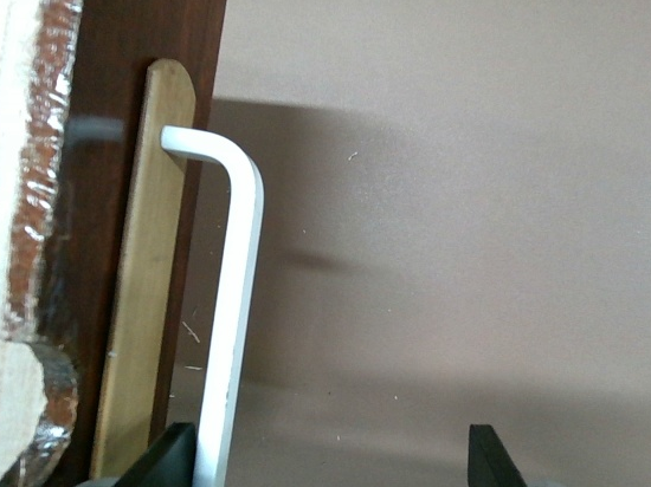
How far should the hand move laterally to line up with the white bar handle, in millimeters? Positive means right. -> -42
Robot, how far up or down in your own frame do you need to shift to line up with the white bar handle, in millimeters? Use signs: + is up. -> +101
